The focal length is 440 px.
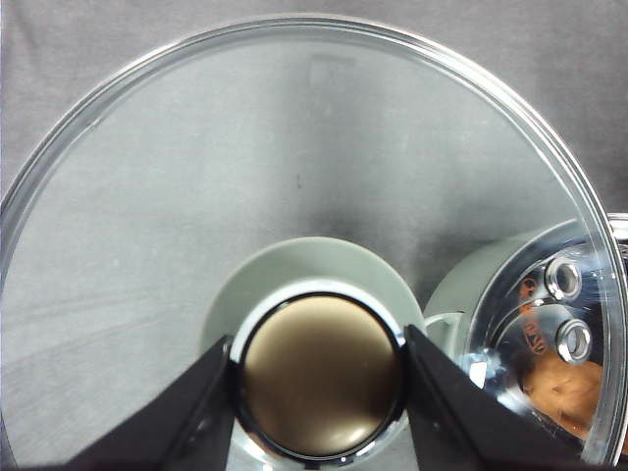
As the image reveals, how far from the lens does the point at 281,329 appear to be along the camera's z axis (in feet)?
0.34

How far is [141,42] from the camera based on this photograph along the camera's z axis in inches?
18.98

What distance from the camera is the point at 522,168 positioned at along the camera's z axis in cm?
46.8

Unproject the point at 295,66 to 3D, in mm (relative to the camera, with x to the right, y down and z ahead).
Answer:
(-33, -183, 484)

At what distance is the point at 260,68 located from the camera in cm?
48.2

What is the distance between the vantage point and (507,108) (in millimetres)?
174

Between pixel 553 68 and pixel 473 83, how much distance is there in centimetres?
39.4

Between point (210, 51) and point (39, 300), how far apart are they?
36.3 cm

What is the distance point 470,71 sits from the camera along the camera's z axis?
0.562 feet

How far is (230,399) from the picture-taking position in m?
0.10

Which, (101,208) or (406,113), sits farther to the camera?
(406,113)

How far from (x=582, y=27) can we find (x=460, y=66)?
448mm

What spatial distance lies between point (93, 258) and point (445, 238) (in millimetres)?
345

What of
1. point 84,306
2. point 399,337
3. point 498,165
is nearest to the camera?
point 399,337

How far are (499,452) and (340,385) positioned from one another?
4.1 cm

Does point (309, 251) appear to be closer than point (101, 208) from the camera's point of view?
Yes

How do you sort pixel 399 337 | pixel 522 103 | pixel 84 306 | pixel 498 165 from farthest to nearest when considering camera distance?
pixel 498 165
pixel 84 306
pixel 522 103
pixel 399 337

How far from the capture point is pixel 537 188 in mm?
464

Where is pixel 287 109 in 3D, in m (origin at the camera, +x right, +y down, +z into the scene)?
(-0.041, -0.133, 0.473)

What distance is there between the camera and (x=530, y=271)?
0.973 feet

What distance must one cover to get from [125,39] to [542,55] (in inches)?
17.98

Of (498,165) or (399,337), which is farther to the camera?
(498,165)

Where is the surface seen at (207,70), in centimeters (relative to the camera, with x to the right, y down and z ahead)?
(-12.7, -17.6, 47.9)
